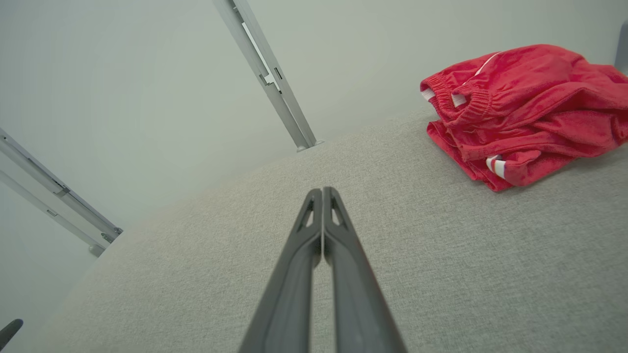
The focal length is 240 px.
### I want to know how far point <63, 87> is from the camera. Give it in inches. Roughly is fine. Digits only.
30

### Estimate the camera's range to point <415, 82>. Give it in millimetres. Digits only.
699

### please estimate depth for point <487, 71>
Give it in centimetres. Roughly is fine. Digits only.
26

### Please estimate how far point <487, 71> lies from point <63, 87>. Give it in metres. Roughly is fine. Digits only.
1.15

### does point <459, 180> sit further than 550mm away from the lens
no

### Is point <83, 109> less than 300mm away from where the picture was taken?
no

